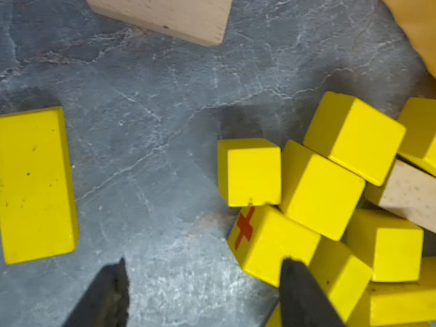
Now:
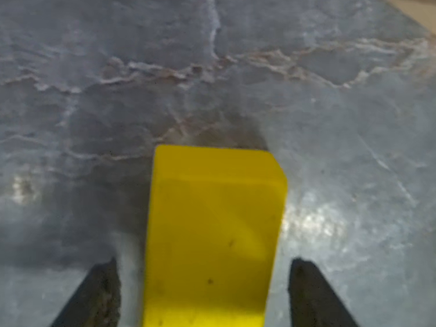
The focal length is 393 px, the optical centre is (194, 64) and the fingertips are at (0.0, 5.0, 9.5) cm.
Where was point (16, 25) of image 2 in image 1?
out of view
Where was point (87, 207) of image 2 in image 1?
out of view
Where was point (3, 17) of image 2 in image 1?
out of view
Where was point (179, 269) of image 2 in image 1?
[9, 170]
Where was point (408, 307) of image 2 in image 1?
[182, 187]
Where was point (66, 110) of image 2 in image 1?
out of view
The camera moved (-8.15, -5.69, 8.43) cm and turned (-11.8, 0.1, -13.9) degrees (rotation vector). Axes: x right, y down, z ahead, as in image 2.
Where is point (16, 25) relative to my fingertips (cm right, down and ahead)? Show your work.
In image 1: out of view, so can't triangulate
Estimated depth ≈ 8.7 cm
Right of the camera = (x - centre x) * depth / focal length = (16 - 194) * 8.7 / 393 = -3.9 cm
Down from the camera = (y - centre y) * depth / focal length = (25 - 64) * 8.7 / 393 = -0.9 cm
From the fingertips = (right, down, depth) - fingertips = (-3.9, -0.9, 8.7) - (0.0, 5.0, 9.5) = (-3.9, -5.9, -0.8) cm
Would closing now pinch that exact spot? no
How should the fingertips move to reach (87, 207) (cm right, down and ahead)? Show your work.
In image 1: out of view, so can't triangulate
Estimated depth ≈ 10.0 cm
Right of the camera ≈ -2.7 cm
Down from the camera ≈ 3.4 cm
From the fingertips = (right, down, depth) - fingertips = (-2.7, 3.4, 10.0) - (0.0, 5.0, 9.5) = (-2.7, -1.6, 0.5) cm
Would closing now pinch that exact spot? maybe
